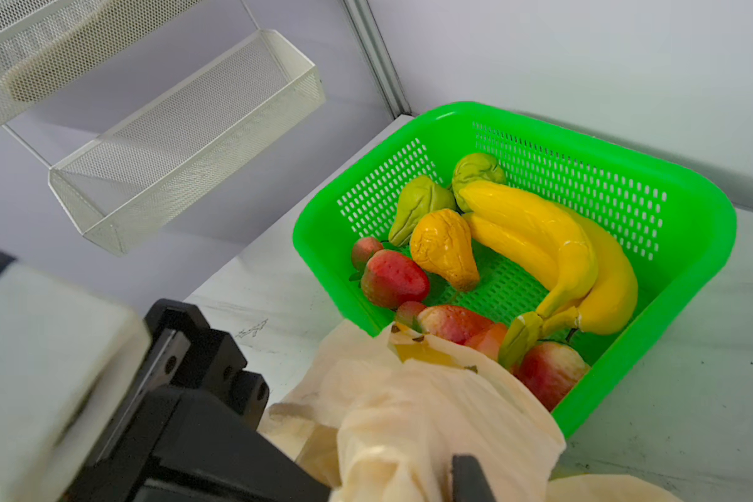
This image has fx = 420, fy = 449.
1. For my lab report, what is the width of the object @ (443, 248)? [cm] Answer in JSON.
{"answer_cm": 6.1}
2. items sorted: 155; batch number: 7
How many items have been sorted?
155 items have been sorted.
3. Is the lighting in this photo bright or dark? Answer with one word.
Bright
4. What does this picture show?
It shows bananas and other red, green and yellow fruit-like items in a green basket, with a pale bag and part of a black gripper in front and white mesh shelves to the left.
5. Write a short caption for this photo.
A green plastic basket of fruit sits on a white surface beside a crumpled cream-coloured bag.
